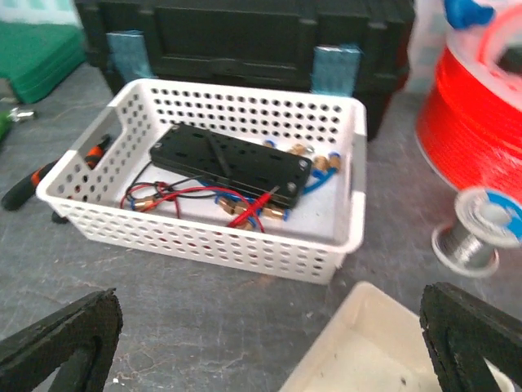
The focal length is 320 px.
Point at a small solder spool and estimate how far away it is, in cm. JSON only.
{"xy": [488, 224], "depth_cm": 27.5}
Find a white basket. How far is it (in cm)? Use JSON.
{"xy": [305, 248], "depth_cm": 25.5}
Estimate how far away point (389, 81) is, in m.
0.35
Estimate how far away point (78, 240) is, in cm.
35.0
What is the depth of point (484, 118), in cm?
31.9
